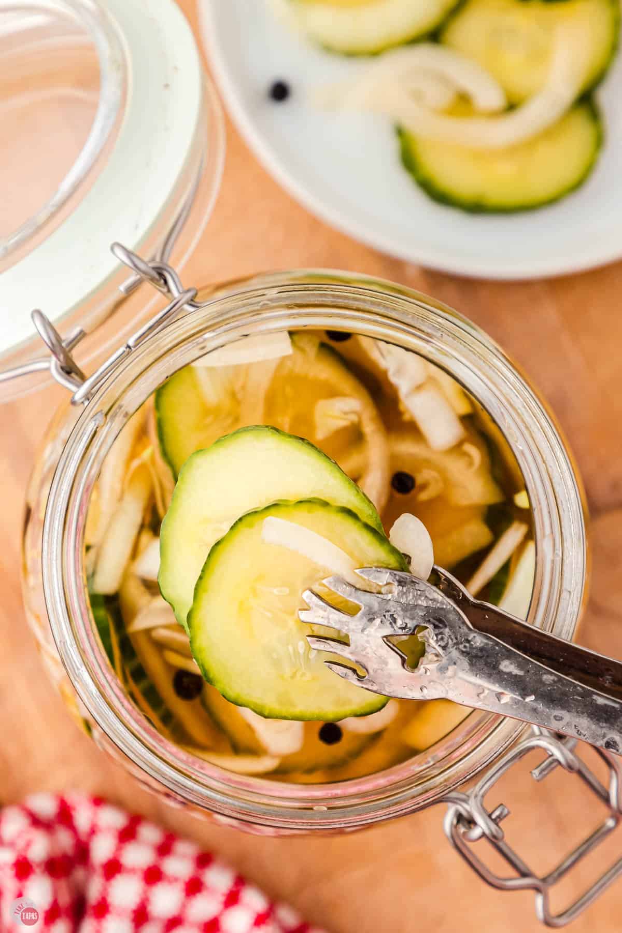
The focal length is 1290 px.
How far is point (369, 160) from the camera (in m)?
0.330
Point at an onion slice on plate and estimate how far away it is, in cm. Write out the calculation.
Position in the image: (478, 92)
Endpoints: (324, 101), (580, 88)
Size in pixels = √((580 - 324)² + (101 - 88)²) = 256 px
Real size ≈ 6.5 cm
Distance = focal length · real size / size in pixels = 1290 · 6.5 / 256 = 32.8 cm
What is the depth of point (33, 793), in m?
0.333
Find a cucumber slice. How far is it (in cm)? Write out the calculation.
Position in the image: (239, 493)
Endpoints: (160, 547), (321, 452)
Size in pixels = √((321 - 160)² + (547 - 452)²) = 187 px
Real size ≈ 3.4 cm
Distance = focal length · real size / size in pixels = 1290 · 3.4 / 187 = 23.5 cm
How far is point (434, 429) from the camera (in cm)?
26.0
